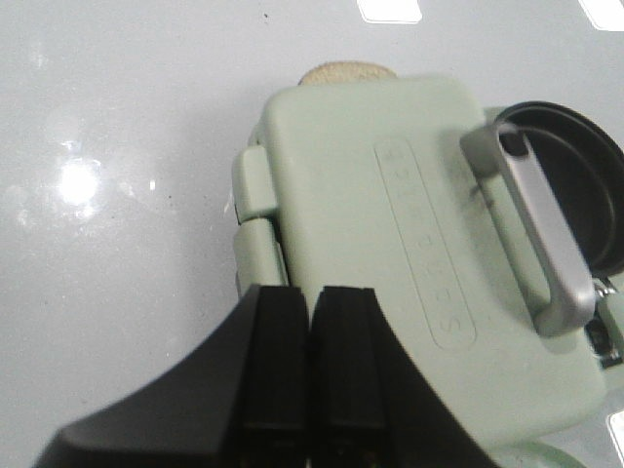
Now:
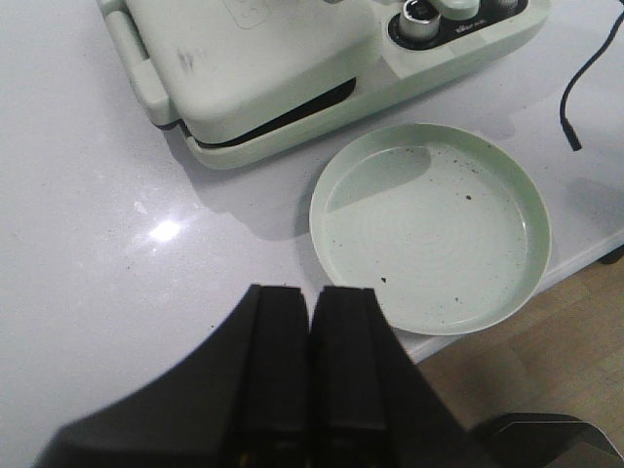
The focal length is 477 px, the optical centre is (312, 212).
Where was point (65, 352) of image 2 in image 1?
out of view
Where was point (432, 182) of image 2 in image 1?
out of view
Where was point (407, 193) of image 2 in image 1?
out of view
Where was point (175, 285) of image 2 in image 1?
out of view
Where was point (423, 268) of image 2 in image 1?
out of view
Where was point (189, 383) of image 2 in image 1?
on the gripper
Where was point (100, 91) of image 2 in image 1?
[181, 267]
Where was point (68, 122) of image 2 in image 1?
[132, 307]
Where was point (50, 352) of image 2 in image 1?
out of view
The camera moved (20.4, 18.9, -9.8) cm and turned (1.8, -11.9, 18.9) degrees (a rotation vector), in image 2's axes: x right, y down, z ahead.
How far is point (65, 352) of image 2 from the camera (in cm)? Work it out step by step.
Match in image 1: out of view, so can't triangulate
Depth by eye ≈ 35.2 cm
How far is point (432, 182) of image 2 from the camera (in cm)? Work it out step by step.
Match in image 1: out of view, so can't triangulate
Depth by eye ≈ 40.5 cm
